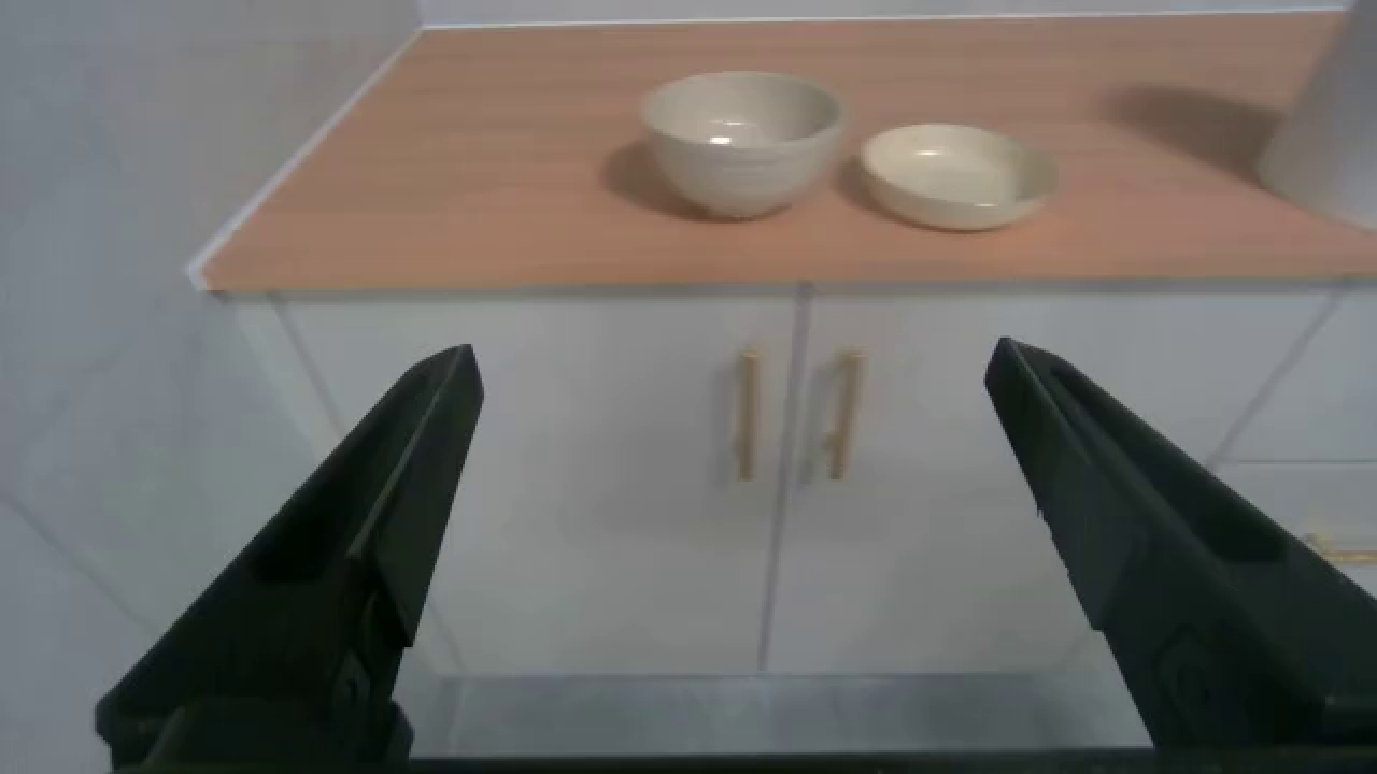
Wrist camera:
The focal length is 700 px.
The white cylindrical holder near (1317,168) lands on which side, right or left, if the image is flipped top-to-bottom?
right
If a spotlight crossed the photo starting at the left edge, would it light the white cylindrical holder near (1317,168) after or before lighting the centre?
after
